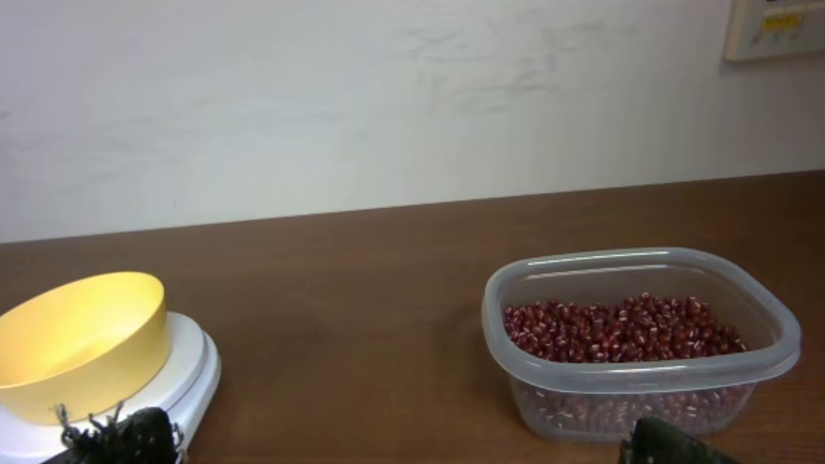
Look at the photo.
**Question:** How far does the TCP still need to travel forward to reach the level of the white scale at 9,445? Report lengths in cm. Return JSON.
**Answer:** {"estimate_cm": 14.2}

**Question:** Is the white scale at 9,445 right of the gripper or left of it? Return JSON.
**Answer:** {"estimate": "left"}

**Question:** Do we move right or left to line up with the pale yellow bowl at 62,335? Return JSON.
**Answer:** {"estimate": "left"}

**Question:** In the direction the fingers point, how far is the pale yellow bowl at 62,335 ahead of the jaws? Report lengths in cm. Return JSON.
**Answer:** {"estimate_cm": 22.2}

